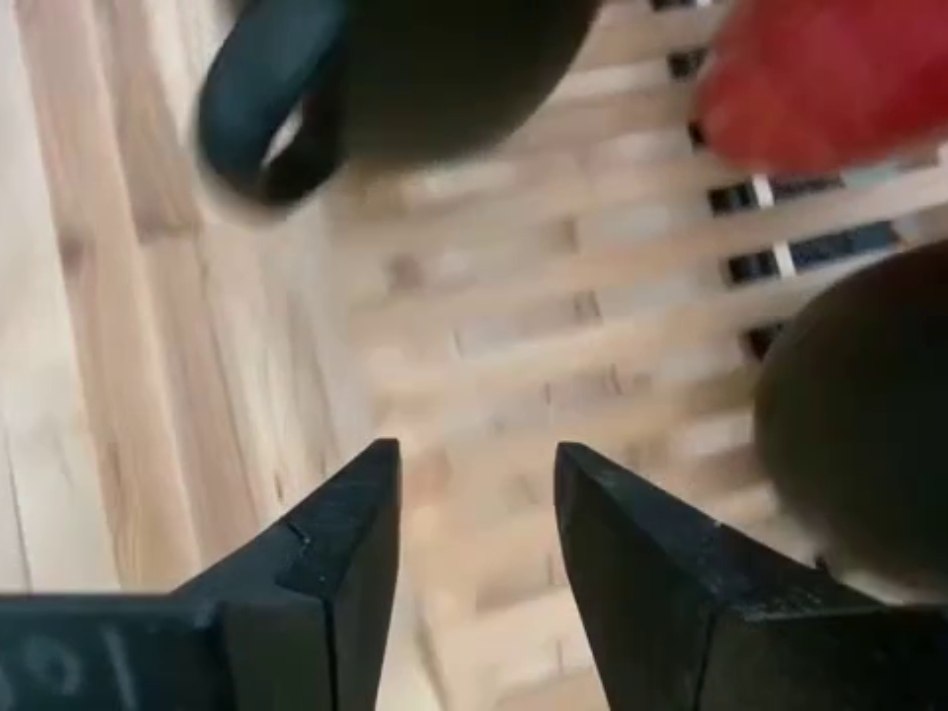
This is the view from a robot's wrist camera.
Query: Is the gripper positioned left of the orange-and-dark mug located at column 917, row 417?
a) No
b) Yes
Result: b)
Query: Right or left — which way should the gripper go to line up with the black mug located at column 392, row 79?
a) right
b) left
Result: b)
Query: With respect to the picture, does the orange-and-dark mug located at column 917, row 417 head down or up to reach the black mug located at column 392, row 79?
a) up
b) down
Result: a)
